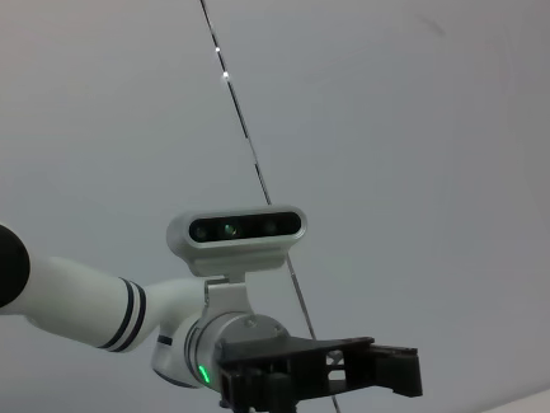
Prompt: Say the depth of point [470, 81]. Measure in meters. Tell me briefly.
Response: The estimated depth of point [470, 81] from the camera is 0.966 meters.

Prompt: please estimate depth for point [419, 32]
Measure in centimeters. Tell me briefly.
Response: Point [419, 32] appears at a camera distance of 95.9 centimeters.

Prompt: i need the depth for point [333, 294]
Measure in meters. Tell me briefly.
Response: The distance between the lens and point [333, 294] is 0.926 meters.

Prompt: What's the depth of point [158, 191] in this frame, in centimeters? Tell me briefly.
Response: The estimated depth of point [158, 191] from the camera is 89.4 centimeters.

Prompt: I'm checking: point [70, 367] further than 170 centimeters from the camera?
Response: No.

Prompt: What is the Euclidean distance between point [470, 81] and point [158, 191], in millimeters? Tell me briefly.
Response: In the real scene, point [470, 81] and point [158, 191] are separated by 404 millimeters, point to point.

